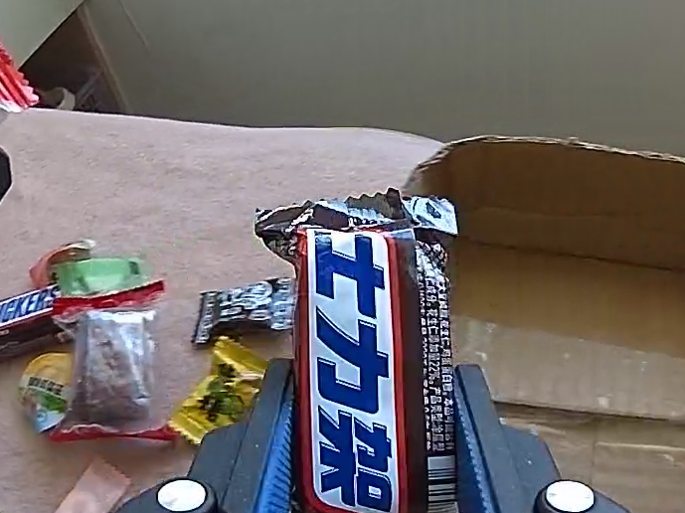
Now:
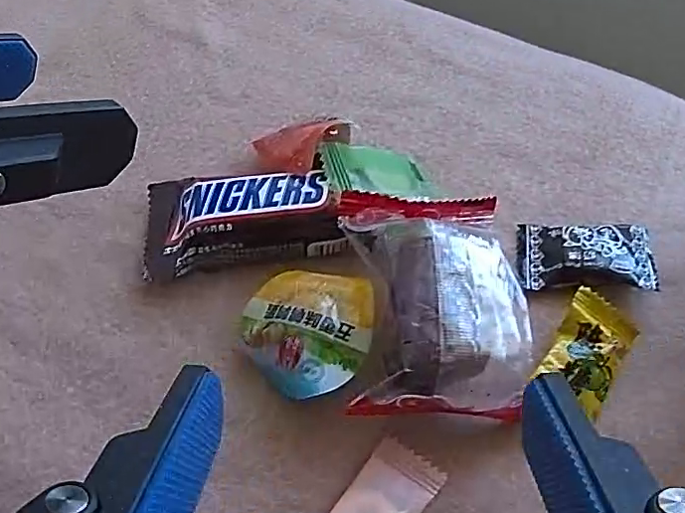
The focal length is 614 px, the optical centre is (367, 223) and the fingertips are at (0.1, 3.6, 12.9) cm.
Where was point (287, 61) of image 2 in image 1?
[70, 198]
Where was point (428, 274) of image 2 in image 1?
[84, 348]
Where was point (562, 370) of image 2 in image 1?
[200, 401]
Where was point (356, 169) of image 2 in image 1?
[78, 278]
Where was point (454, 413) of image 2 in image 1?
[114, 436]
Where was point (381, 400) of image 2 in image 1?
[66, 430]
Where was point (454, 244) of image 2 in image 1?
[105, 322]
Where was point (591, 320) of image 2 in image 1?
[227, 361]
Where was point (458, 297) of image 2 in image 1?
[101, 360]
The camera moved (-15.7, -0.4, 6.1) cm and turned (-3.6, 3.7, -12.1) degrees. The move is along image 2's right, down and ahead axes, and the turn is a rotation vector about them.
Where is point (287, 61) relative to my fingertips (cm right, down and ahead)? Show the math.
Match in image 1: (70, 198)
Lens distortion: too large to triangulate
Depth ≈ 26.4 cm
Right of the camera ≈ -3.5 cm
Down from the camera ≈ -7.2 cm
Offset = (right, down, depth) - fingertips = (-3.5, -7.2, 26.4) - (0.1, 3.6, 12.9) = (-3.6, -10.8, 13.5) cm
Between the fingers? no
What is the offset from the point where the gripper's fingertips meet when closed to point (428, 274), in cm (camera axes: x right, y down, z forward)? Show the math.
Match in image 1: (84, 348)
Lens distortion: too large to triangulate
Depth ≈ 16.8 cm
Right of the camera = (x - centre x) × depth / focal length = (428 - 367) × 16.8 / 614 = 1.7 cm
Down from the camera = (y - centre y) × depth / focal length = (274 - 223) × 16.8 / 614 = 1.4 cm
Offset = (right, down, depth) - fingertips = (1.7, 1.4, 16.8) - (0.1, 3.6, 12.9) = (1.6, -2.2, 3.9) cm
Between the fingers? no
